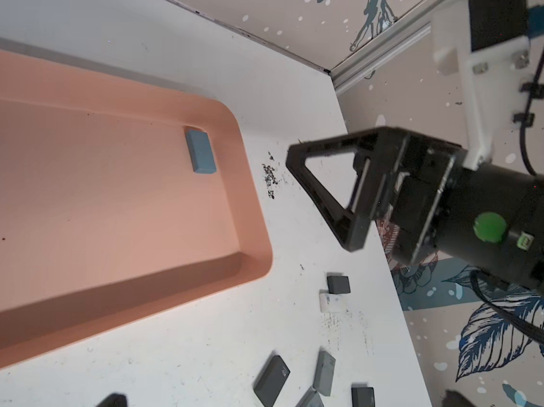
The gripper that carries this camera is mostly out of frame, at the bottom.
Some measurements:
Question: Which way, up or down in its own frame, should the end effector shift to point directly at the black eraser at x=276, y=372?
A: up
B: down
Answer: B

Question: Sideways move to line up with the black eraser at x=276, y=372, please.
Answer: 0.6 cm to the left.

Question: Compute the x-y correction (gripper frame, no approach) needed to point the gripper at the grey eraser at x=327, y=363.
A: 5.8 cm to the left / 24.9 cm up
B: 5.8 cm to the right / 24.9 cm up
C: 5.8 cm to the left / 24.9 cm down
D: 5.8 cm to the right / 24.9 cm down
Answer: D

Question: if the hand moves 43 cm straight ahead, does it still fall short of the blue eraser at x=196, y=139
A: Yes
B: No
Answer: B

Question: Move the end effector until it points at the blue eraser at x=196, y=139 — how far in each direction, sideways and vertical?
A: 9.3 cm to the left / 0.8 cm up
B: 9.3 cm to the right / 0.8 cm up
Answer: A

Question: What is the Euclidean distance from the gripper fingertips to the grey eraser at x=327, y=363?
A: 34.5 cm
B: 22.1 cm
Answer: A

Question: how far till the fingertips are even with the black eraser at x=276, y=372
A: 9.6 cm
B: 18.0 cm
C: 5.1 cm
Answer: B

